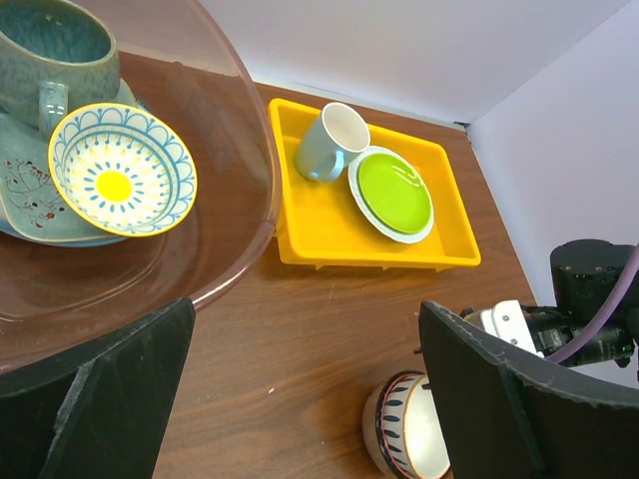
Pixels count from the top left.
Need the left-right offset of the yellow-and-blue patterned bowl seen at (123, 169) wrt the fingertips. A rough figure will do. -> Left: 186 mm
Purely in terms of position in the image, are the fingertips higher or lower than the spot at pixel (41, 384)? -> Higher
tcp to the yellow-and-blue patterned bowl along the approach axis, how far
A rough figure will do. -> 223 mm
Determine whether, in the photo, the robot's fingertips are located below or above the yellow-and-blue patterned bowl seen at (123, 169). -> Below
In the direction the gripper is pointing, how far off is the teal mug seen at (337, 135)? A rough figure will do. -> 406 mm
